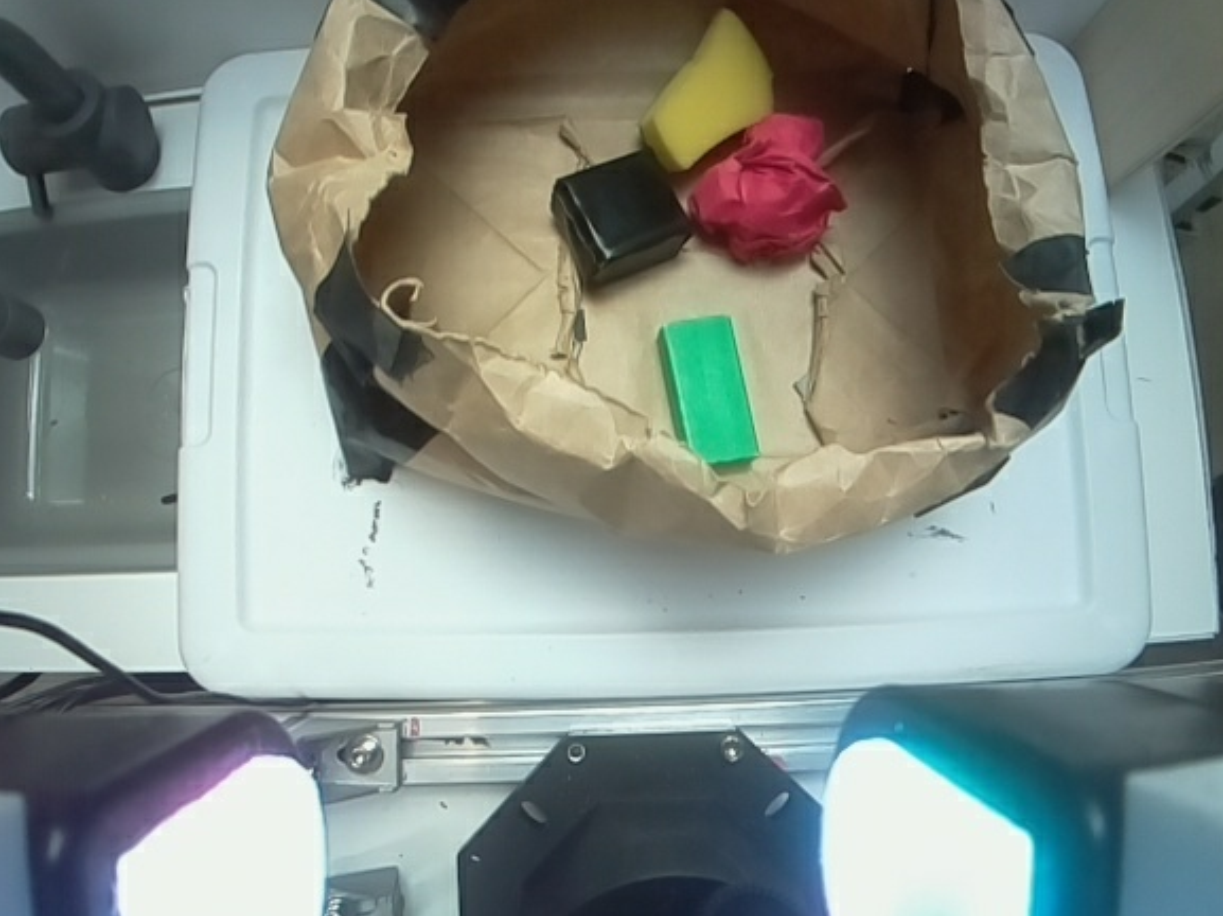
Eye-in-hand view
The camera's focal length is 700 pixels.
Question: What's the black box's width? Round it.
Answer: 2 inches

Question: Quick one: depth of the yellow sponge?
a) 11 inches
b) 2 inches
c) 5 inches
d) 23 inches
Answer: a

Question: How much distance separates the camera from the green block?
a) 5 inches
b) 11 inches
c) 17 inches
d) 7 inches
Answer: b

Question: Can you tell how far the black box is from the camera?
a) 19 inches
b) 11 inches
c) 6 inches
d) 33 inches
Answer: b

